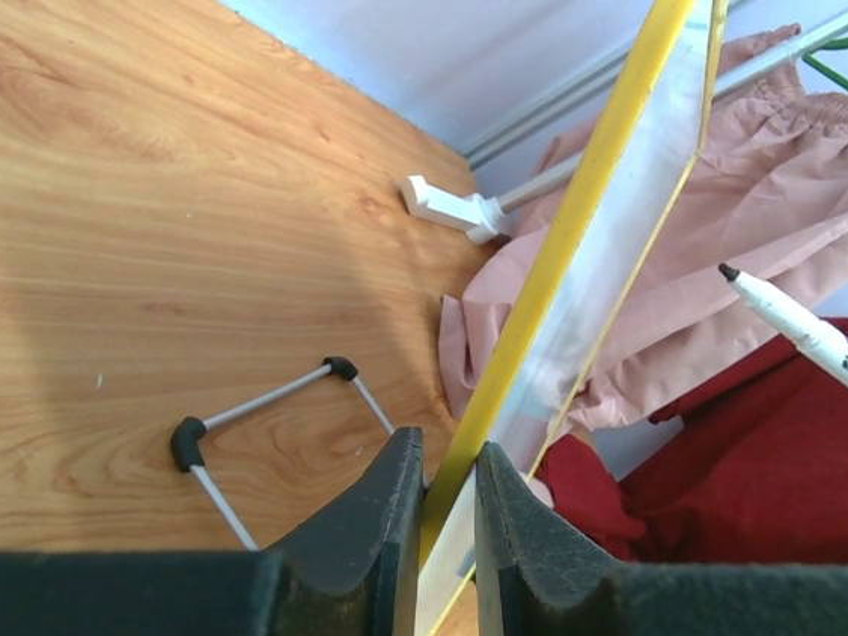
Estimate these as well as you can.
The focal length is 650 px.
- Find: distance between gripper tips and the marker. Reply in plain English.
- Distance is 10.4cm.
